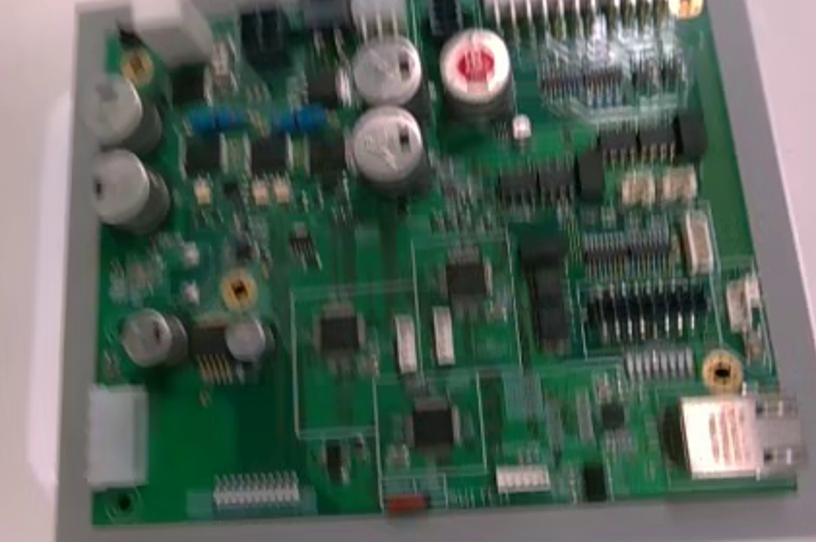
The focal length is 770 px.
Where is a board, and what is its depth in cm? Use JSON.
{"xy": [596, 281], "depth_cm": 19.2}
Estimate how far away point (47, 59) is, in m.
0.396
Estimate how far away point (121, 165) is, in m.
0.205
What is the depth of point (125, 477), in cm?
19.2
